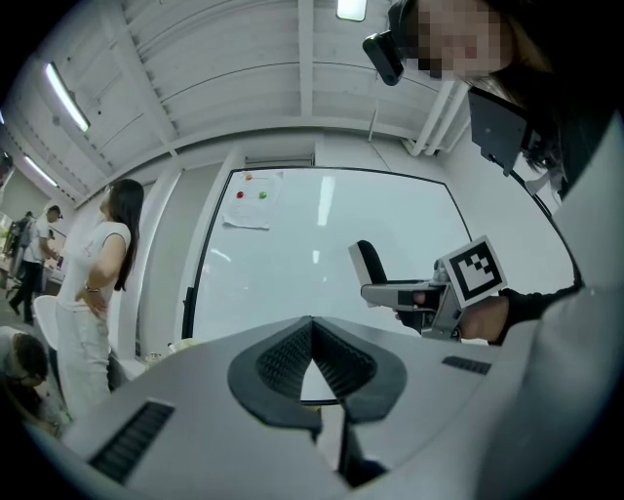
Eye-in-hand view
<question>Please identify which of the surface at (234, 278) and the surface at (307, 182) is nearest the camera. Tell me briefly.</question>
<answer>The surface at (234, 278) is nearer the lens.</answer>
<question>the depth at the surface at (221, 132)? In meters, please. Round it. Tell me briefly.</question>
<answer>Roughly 1.18 meters.</answer>
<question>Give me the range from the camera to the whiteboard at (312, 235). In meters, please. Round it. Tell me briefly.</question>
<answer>Close to 0.51 meters.</answer>
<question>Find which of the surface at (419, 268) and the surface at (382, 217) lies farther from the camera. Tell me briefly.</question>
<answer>It would be the surface at (382, 217).</answer>
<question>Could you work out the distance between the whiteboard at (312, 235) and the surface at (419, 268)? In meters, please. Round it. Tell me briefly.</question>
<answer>They're about 0.41 meters apart.</answer>
